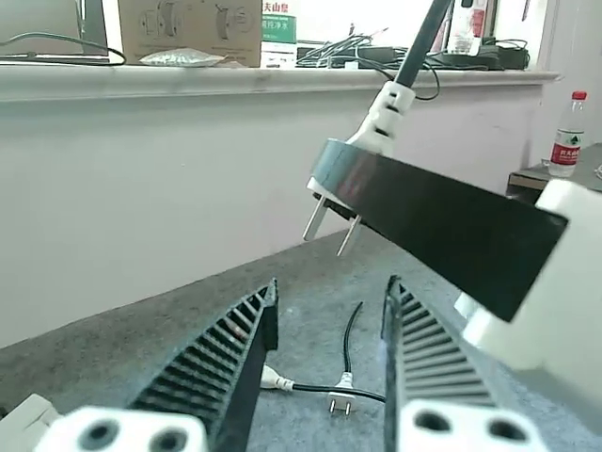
which is deeper point 410,374 or point 235,161
Point 235,161.
how far apart point 93,138 and point 261,192
About 24.0 centimetres.
Tell me if point 102,345 is farther away than point 261,192. Answer yes or no.
No.
If I'm looking through this camera, how far away is point 388,258?
About 69.5 centimetres.
How far off is point 93,138 from whoever took this picture?
About 46.7 centimetres.
camera to point 350,368 distance pls
About 43.0 centimetres.
